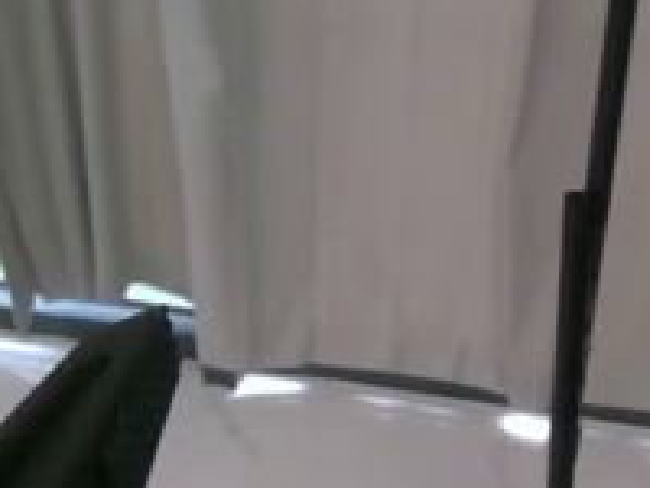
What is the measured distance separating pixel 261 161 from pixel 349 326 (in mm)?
349

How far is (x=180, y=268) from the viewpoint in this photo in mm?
2020

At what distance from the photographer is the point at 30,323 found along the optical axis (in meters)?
2.132

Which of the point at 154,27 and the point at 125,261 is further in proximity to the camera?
the point at 125,261

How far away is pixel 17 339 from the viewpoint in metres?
2.146

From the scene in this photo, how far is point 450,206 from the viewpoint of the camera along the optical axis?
1799 mm

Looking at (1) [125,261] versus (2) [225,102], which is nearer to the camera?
(2) [225,102]

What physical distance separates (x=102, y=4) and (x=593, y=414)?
1.087 metres

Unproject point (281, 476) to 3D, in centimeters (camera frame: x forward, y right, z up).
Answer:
(173.3, -6.7, -38.3)

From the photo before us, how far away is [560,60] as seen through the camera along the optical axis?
1.645 meters

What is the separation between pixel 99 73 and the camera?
6.222 feet

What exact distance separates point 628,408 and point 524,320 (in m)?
0.258

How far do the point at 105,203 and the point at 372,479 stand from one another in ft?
2.305

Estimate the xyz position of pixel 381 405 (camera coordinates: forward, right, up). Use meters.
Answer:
(1.895, 0.107, -0.292)

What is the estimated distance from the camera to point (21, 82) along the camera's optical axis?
1.933 metres

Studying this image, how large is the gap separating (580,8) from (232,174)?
2.088ft

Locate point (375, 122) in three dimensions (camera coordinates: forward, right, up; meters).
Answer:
(1.804, 0.092, 0.199)

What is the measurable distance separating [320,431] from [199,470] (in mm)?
217

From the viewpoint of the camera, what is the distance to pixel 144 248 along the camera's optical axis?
2045mm

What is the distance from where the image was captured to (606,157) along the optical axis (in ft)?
2.612
